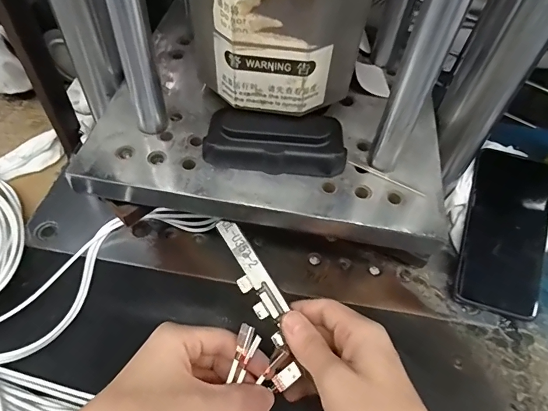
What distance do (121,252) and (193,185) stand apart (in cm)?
15.0

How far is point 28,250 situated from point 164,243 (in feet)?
0.42

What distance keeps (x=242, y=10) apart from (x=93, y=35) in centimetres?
17.1

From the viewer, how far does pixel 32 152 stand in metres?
0.48

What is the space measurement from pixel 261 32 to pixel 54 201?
32.6cm

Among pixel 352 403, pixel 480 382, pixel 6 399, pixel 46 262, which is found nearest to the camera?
pixel 352 403

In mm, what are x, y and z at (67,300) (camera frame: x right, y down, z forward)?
(-184, 85, 357)

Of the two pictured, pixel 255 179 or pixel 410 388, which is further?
pixel 255 179

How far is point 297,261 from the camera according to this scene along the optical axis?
1.324ft

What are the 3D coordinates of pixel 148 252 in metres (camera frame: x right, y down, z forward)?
(-0.124, 0.047, 0.398)

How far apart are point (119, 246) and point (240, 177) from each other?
0.586 feet

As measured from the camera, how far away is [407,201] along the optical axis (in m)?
0.30

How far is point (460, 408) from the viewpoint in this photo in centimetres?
33.5

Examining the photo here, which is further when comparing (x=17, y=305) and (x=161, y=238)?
(x=161, y=238)

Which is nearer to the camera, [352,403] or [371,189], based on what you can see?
[352,403]

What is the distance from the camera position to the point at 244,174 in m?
0.31

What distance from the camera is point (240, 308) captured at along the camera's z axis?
38.5 cm

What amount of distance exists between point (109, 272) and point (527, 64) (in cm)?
39.3

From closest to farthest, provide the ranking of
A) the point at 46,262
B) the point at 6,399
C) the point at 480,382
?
the point at 6,399 → the point at 480,382 → the point at 46,262

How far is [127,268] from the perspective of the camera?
1.266 ft

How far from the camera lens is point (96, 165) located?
0.30 metres

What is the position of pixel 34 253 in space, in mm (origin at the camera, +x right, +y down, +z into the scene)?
(-235, 47, 393)

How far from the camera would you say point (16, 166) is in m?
0.48
